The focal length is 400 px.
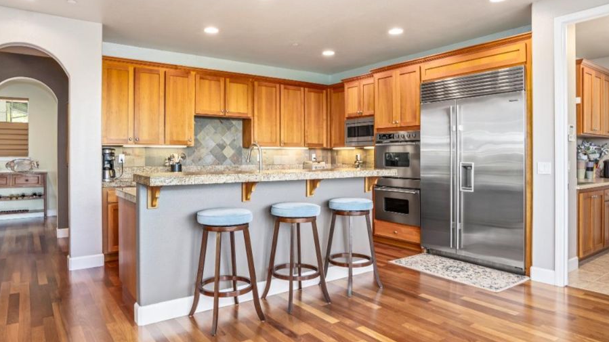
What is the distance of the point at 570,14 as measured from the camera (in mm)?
3679

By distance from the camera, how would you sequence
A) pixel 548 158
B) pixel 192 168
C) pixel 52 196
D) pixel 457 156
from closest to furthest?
1. pixel 548 158
2. pixel 457 156
3. pixel 192 168
4. pixel 52 196

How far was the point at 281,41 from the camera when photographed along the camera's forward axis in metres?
5.10

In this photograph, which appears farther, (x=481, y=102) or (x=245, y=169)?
(x=245, y=169)

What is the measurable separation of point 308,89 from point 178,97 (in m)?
2.30

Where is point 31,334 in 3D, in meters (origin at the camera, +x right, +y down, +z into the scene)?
(-1.81, 1.08, 2.63)

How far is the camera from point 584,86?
508 centimetres

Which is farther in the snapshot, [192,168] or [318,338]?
[192,168]

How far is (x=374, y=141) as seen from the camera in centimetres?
576

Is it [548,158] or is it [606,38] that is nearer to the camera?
[548,158]

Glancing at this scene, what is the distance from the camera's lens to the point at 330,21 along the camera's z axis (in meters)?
4.32

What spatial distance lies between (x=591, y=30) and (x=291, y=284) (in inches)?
178

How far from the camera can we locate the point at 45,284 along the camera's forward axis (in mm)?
3661

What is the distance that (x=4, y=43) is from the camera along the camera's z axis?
3743 mm

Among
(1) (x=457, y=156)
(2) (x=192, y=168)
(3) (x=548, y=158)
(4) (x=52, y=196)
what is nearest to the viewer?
(3) (x=548, y=158)

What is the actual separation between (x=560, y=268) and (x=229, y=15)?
3968 millimetres

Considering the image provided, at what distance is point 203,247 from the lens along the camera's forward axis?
2861 millimetres

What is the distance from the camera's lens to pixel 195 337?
264cm

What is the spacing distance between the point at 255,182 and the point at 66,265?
267 cm

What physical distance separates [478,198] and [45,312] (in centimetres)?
416

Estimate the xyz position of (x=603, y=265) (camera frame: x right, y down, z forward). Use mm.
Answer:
(3216, 1016, 4556)

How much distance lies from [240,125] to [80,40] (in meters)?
2.65

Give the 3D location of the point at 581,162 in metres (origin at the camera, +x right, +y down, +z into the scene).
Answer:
(3.64, -0.11, 5.52)
